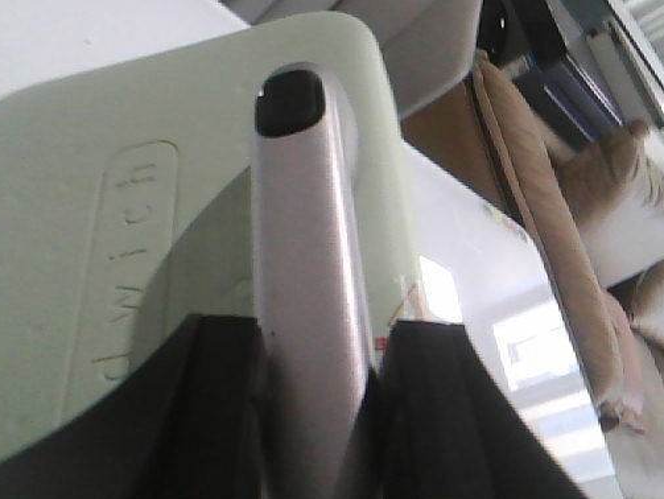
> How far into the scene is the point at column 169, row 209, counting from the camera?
The point at column 169, row 209 lies at roughly 0.197 meters from the camera.
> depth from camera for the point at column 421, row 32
From the viewpoint of this photo, the point at column 421, row 32 is 1.170 meters away.
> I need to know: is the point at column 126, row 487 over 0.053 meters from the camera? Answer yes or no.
Yes.
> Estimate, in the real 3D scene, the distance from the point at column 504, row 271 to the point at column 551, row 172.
The distance of the point at column 504, row 271 from the point at column 551, row 172 is about 0.794 meters.
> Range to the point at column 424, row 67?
The distance from the camera to the point at column 424, row 67 is 1.189 meters.
